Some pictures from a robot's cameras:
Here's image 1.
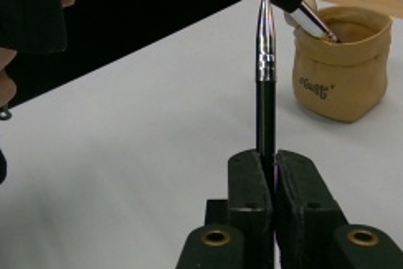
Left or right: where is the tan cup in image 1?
right
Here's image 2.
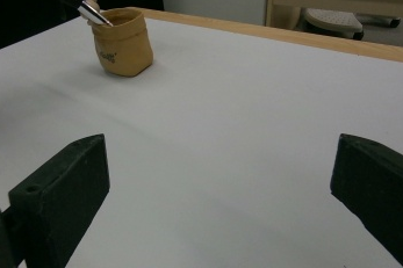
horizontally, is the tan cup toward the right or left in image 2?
left
